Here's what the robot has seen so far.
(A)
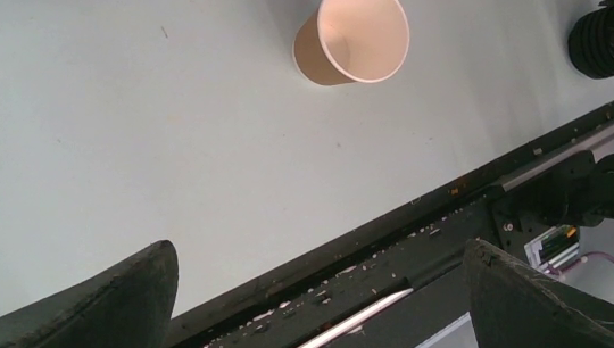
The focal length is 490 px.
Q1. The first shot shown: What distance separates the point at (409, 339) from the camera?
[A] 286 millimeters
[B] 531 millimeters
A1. B

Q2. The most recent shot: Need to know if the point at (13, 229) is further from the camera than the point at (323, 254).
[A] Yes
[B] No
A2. B

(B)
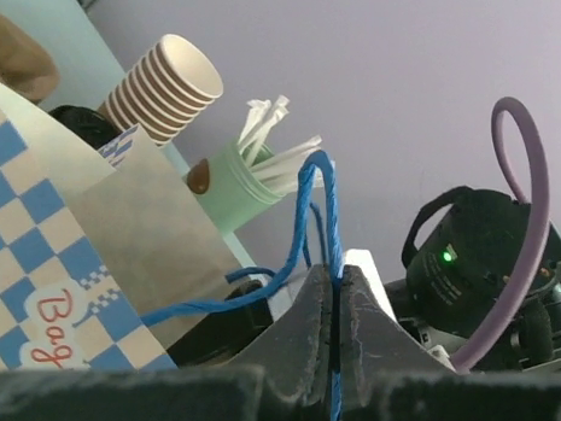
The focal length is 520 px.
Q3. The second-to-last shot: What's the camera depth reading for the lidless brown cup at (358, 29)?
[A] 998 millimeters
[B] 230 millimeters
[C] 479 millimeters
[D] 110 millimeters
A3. C

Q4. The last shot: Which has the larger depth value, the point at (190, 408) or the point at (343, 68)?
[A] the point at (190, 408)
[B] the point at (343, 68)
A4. B

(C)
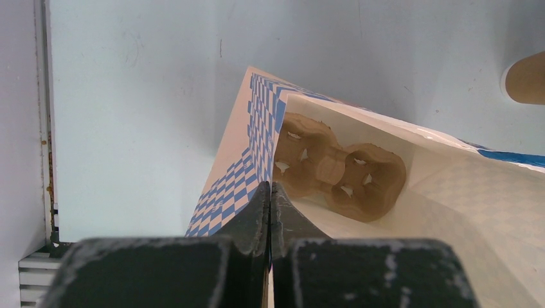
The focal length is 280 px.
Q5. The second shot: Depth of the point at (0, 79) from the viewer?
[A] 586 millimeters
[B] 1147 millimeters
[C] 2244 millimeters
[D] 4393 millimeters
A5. A

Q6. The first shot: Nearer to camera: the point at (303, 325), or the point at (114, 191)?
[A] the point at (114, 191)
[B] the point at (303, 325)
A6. A

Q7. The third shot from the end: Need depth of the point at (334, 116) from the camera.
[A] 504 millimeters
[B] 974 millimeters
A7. A

